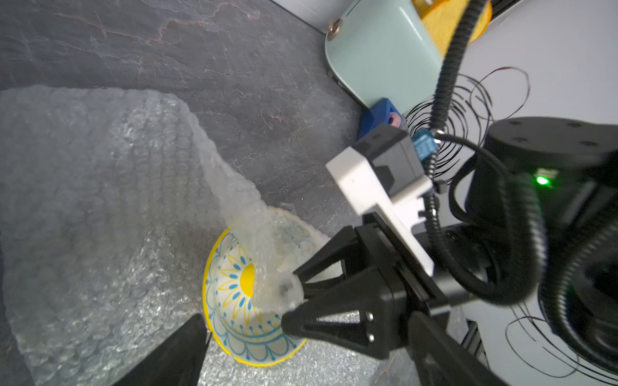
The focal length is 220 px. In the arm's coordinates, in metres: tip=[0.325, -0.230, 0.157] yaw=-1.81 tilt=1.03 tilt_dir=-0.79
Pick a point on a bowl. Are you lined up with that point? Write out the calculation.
Bowl: pixel (233, 310)
Spot straight below the gripper: (214, 300)
Gap right in the image: about 0.020 m
Gap up in the image: about -0.009 m
Image right, in the arm's axes = (cos(yaw), sin(yaw)) = (cos(-1.81), sin(-1.81)) = (-0.237, -0.972)
Image up, in the arm's axes = (-sin(yaw), cos(yaw)) = (0.972, -0.237)
Move = gap right * image right + gap up * image up = 0.020 * (-0.237, -0.972) + (-0.009) * (0.972, -0.237) = (-0.013, -0.017) m
New position = tip + move = (0.325, -0.230) + (-0.013, -0.017) = (0.312, -0.247) m
Length of the move = sqrt((-0.013)^2 + (-0.017)^2) = 0.021 m
Lined up (within 0.02 m)? 0.021 >= 0.02, so no
